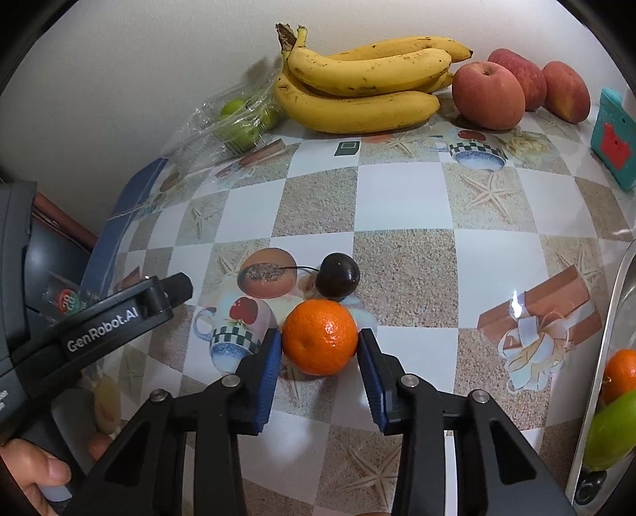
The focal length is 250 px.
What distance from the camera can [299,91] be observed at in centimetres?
19.9

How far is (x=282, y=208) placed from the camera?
0.196 m

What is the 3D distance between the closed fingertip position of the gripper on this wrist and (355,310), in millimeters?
30

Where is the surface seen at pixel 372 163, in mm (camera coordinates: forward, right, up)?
(179, 45, 88)

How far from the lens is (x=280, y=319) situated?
0.160 m

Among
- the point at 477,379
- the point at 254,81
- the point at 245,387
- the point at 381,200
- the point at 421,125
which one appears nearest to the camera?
the point at 245,387

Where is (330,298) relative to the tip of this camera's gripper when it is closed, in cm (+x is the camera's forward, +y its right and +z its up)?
(1.6, 0.7, 2.1)

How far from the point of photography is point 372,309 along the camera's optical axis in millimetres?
140

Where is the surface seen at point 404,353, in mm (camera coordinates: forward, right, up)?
(123, 49, -44)

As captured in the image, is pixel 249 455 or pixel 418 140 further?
pixel 418 140

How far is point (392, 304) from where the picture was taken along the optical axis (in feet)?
0.447

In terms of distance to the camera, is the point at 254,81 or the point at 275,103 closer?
the point at 275,103

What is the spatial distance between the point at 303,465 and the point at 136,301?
130 millimetres

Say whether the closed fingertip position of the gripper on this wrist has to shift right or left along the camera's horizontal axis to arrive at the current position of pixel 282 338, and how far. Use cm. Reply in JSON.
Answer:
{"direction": "left", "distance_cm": 1.9}

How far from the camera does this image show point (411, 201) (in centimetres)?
15.4

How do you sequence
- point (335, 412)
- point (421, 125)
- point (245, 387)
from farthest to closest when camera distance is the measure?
point (421, 125)
point (335, 412)
point (245, 387)

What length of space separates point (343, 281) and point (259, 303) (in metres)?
0.069

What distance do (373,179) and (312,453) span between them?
0.634 feet

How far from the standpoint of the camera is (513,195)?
127 millimetres

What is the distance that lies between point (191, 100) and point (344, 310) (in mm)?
447

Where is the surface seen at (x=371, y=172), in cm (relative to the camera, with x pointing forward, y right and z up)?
(17.6, 4.2, 7.8)

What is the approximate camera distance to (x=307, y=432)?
0.406 ft

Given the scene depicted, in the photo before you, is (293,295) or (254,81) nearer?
(293,295)

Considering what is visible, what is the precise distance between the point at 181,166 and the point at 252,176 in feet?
0.580

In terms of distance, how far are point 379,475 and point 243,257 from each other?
184 millimetres

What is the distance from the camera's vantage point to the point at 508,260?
115 millimetres

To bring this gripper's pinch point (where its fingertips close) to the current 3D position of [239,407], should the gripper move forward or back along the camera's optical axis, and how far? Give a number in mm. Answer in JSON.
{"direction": "back", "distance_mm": 60}
